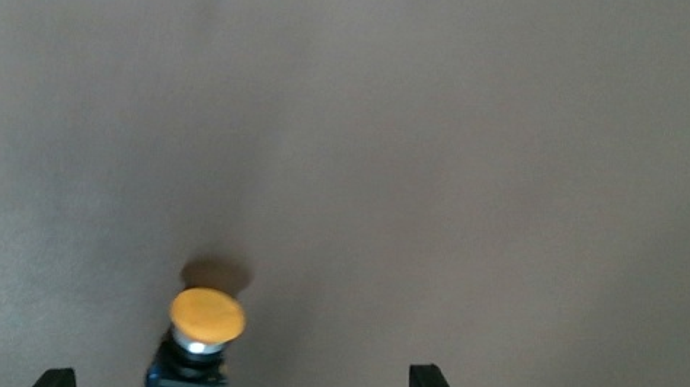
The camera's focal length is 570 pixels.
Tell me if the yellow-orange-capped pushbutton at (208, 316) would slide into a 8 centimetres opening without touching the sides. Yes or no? Yes
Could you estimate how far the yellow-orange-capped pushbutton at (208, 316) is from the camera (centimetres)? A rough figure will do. About 29 centimetres
